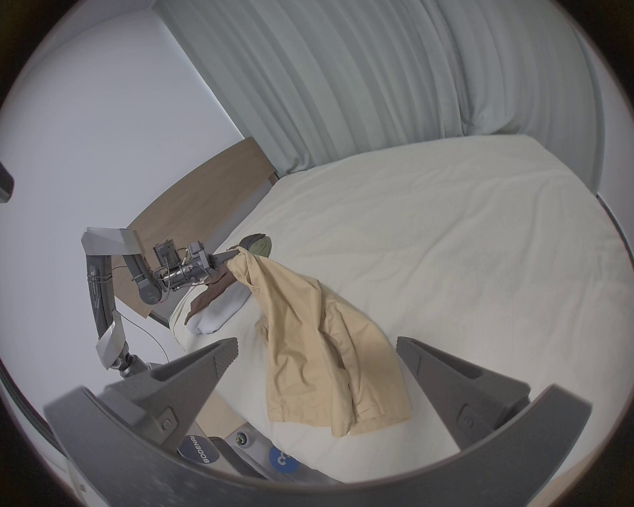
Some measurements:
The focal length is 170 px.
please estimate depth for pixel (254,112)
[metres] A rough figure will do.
1.06 metres
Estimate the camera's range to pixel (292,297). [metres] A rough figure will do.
0.38 metres
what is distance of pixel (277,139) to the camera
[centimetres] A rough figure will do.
121 centimetres
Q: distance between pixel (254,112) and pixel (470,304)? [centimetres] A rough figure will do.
164 centimetres
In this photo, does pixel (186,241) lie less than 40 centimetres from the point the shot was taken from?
Nope
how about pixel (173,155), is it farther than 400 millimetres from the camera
Yep
